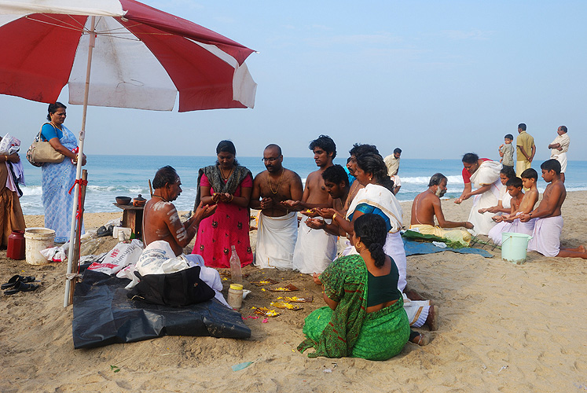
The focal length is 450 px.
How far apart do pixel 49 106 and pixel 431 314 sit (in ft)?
22.1

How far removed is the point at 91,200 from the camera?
2164 cm

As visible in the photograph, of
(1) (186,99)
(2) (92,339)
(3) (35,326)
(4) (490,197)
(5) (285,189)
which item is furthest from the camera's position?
(4) (490,197)

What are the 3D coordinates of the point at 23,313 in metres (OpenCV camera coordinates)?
(-2.85, 1.23, 4.74)

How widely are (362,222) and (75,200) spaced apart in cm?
285

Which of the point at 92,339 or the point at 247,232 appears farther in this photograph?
the point at 247,232

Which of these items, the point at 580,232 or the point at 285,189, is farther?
the point at 580,232

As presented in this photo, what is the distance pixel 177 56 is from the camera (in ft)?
15.7

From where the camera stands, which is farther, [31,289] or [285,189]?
[285,189]

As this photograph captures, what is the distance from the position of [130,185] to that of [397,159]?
21.9m

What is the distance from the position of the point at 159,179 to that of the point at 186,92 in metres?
1.27

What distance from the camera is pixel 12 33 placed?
427 centimetres

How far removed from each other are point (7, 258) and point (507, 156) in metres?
14.2

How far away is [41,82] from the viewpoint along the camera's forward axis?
4898mm

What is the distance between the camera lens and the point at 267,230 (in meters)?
6.73

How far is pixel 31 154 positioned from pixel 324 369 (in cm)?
649

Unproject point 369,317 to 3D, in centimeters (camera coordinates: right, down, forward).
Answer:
(62, 98, 364)

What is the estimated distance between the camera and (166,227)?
15.1 feet

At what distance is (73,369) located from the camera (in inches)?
136

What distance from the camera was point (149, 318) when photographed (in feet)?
12.7

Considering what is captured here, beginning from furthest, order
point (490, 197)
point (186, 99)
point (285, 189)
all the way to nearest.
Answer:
point (490, 197) > point (285, 189) > point (186, 99)

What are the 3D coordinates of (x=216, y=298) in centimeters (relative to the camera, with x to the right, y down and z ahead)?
(-78, 103, 454)

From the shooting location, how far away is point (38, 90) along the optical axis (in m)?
4.86
